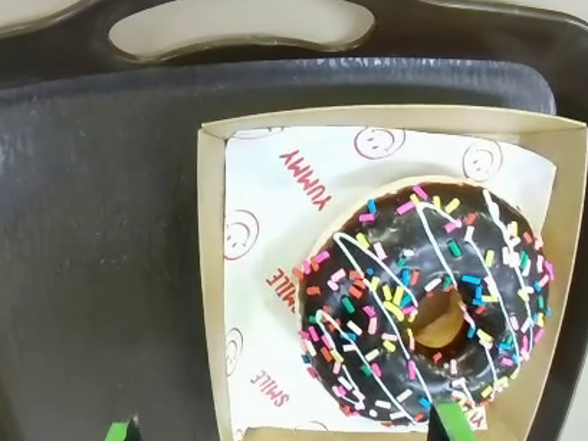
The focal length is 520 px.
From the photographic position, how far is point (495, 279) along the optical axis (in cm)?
16.4

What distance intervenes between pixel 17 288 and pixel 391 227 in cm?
14.7

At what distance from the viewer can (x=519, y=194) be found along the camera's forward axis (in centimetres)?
17.4

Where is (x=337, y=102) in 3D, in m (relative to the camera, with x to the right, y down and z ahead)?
(0.015, -0.042, 0.184)

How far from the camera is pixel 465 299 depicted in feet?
0.55

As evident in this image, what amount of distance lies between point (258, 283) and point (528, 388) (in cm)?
12.5

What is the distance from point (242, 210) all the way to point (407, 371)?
0.257 feet

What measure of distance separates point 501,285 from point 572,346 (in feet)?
0.25

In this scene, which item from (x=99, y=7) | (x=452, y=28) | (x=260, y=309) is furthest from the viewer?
(x=260, y=309)

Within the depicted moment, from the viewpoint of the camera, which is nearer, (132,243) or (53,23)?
(53,23)

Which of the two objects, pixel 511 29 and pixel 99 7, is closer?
pixel 99 7

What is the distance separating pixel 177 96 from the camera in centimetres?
17.6

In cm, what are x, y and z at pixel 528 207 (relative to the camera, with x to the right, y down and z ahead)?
(8.5, -0.6, 17.6)

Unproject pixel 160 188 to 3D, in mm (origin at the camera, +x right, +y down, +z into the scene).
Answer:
(-48, -12, 185)

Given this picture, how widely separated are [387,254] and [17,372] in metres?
0.17

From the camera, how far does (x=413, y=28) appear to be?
165mm

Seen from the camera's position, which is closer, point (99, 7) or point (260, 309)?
point (99, 7)

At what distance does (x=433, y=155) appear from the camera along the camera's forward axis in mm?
168

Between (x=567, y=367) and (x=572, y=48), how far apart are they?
13.9 cm

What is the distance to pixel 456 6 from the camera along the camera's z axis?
6.13 inches

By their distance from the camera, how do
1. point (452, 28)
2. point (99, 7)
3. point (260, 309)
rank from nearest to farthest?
point (99, 7) → point (452, 28) → point (260, 309)

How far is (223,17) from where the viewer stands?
0.545 feet

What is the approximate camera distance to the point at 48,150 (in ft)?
0.57
